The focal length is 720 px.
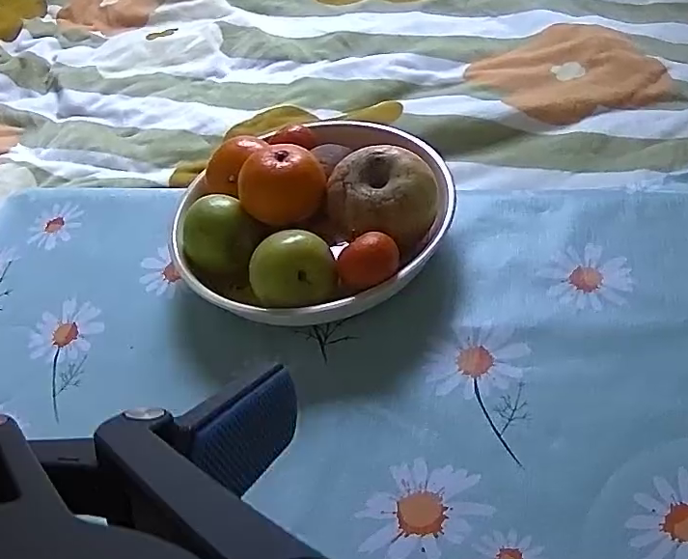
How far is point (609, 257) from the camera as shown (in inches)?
18.18

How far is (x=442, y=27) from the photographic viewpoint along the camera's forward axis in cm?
110.1

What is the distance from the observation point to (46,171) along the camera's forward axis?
3.281ft

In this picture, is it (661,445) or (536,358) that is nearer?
(661,445)

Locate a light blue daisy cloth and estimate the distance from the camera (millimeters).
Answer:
(603, 341), 415 millimeters

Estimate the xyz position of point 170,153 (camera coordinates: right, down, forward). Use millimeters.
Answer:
(-247, -168, 978)

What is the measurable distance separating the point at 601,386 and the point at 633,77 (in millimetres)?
673

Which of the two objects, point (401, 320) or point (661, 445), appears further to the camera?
point (401, 320)

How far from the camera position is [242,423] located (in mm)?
117

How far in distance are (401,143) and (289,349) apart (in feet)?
0.60

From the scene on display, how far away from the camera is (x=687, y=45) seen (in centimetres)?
96.9

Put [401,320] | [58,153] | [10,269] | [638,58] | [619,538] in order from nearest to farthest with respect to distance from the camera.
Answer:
[619,538], [401,320], [10,269], [638,58], [58,153]

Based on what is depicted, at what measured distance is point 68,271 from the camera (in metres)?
0.54

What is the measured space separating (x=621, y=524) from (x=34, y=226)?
1.686 ft

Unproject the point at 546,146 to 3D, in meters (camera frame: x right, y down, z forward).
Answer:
(0.247, -0.164, 0.849)

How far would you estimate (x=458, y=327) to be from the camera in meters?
0.45

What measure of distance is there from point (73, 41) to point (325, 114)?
0.64 meters

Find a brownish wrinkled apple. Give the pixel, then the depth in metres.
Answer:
(383, 191), 0.451 metres

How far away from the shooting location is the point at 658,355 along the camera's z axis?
40.0 centimetres

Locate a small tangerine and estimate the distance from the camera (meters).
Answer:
(369, 259), 0.428 meters
